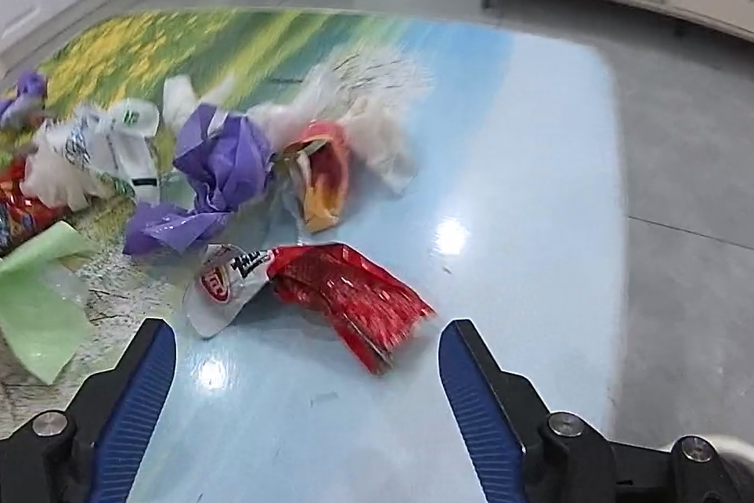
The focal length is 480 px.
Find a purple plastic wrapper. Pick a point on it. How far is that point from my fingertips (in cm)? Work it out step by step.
Where the fingertips would meet: at (310, 337), depth ≈ 12.9 cm
Purple plastic wrapper: at (220, 148), depth ≈ 22.8 cm
Ahead = object depth - fingertip depth = 22.8 - 12.9 = 9.9 cm
Right of the fingertips ≈ -4.2 cm
Down from the fingertips ≈ -6.3 cm
Total distance = √(ahead² + right² + down²) = √(9.9² + (-4.2)² + (-6.3)²) = 12.5 cm
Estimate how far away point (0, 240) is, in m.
0.260
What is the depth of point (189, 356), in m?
0.205
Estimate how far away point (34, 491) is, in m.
0.054
